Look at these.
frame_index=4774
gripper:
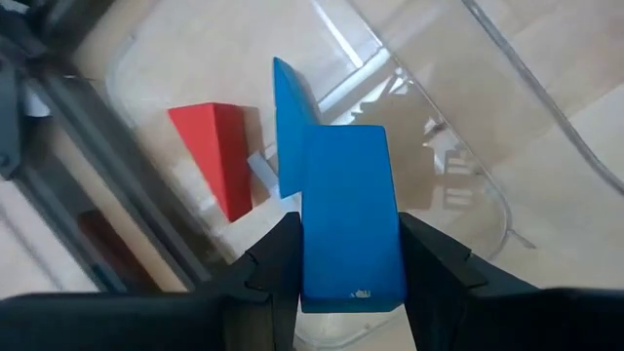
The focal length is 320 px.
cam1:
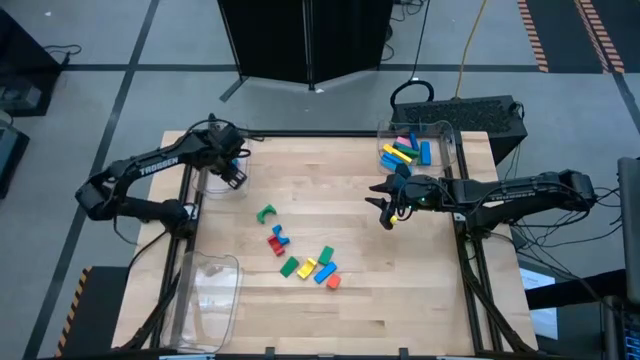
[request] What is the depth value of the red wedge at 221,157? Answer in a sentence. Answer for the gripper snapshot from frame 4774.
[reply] As far as I can tell, the red wedge at 221,157 is 16 cm from the camera.
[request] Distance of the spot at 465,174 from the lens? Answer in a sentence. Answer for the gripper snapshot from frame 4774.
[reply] The spot at 465,174 is at a depth of 16 cm.
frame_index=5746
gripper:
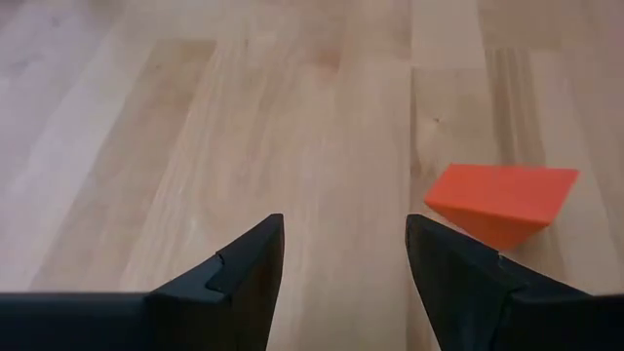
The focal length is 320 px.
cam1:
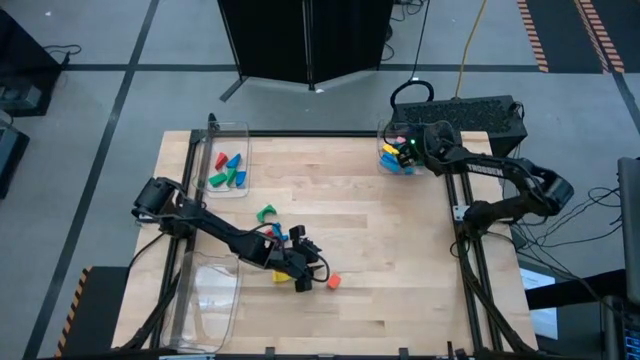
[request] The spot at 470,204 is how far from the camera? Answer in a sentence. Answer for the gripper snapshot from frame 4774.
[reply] The spot at 470,204 sits 17 cm from the camera.
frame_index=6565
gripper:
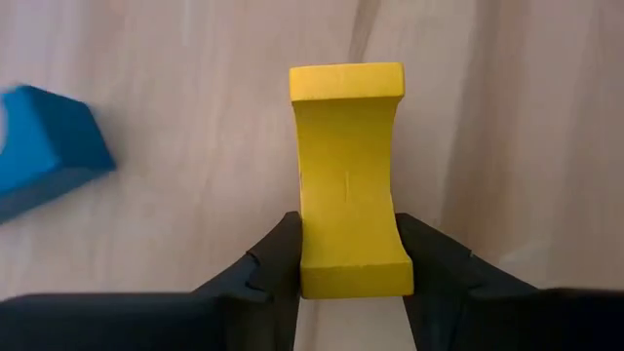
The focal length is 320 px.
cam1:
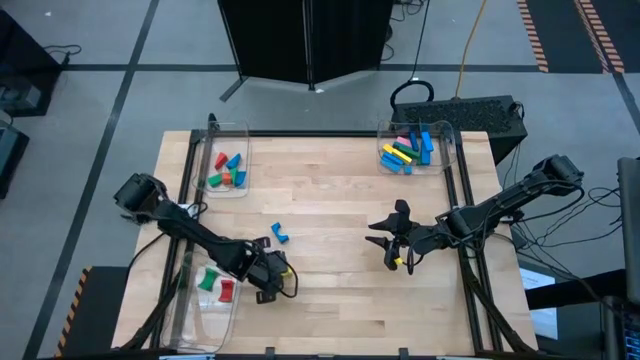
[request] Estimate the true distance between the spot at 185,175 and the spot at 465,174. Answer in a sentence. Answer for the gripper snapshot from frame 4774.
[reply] The real-world distance between the spot at 185,175 and the spot at 465,174 is approximately 16 cm.
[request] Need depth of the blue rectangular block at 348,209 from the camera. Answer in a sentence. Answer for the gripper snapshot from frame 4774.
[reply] The blue rectangular block at 348,209 has a depth from the camera of 9 cm.
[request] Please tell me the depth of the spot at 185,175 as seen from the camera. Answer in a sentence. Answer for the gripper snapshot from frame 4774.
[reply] The spot at 185,175 lies at roughly 20 cm from the camera.
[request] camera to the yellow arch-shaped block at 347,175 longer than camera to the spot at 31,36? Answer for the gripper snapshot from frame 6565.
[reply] Nope
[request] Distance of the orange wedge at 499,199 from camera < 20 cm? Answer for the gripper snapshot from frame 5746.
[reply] Yep
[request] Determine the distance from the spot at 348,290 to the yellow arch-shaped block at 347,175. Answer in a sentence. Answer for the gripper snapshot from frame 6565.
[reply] The vector from the spot at 348,290 to the yellow arch-shaped block at 347,175 has a length of 3 cm.
